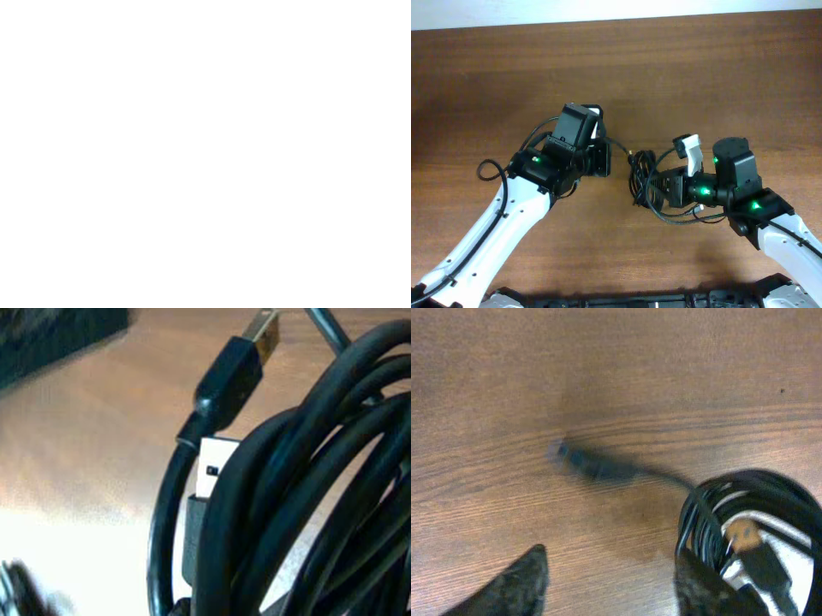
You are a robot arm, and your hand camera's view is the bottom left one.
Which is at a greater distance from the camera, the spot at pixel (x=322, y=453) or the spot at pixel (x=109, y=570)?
The spot at pixel (x=109, y=570).
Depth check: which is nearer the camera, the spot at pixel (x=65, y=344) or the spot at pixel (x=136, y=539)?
The spot at pixel (x=65, y=344).
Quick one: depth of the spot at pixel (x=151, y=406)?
About 423 mm.
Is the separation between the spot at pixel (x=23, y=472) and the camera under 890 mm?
Yes.
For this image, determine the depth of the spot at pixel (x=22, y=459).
About 660 mm.
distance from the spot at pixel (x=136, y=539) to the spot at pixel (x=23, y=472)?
About 322 mm.
